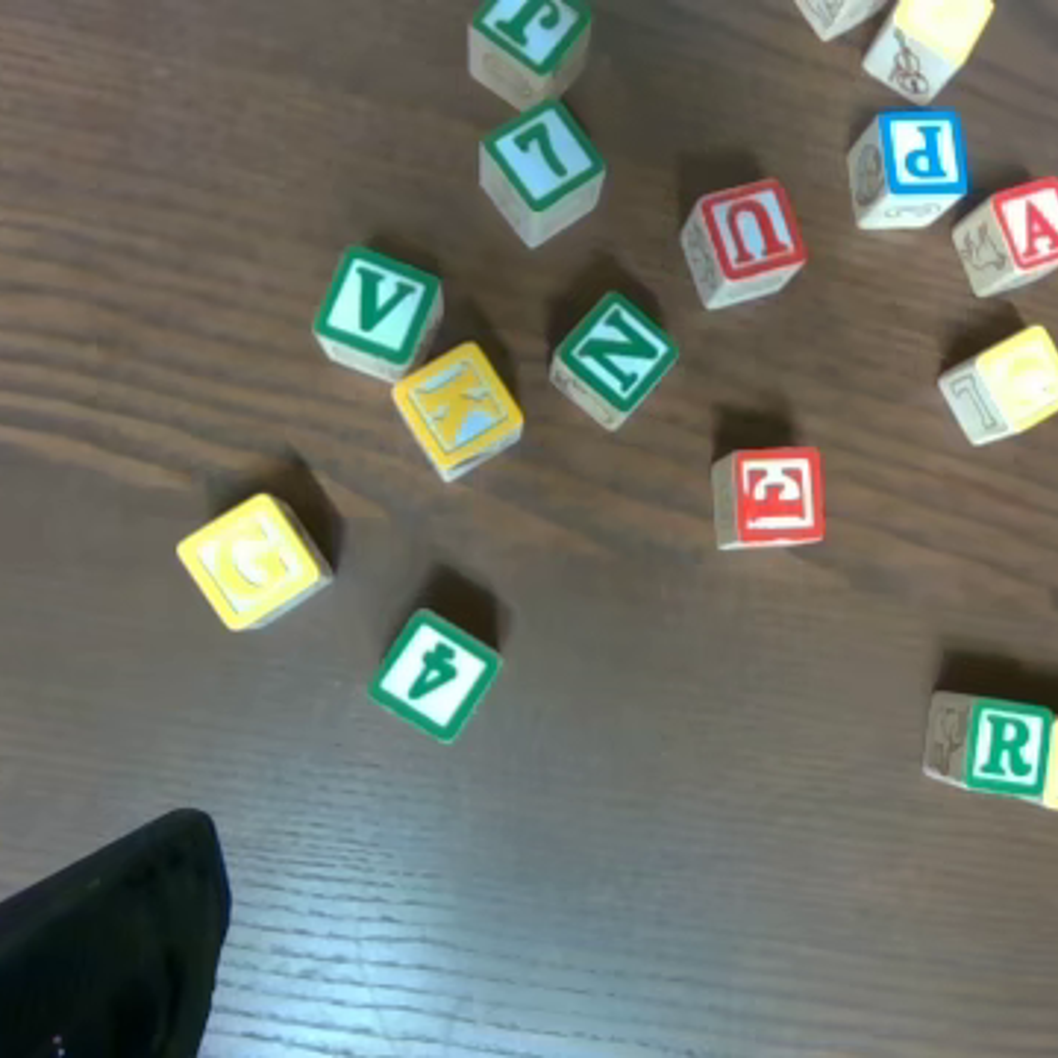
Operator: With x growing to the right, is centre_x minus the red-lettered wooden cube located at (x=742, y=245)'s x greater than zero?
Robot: no
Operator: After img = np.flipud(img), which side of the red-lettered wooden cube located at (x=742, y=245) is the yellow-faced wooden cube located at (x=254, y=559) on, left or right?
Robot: left
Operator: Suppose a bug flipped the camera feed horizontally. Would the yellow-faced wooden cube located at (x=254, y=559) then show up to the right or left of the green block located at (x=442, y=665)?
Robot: right
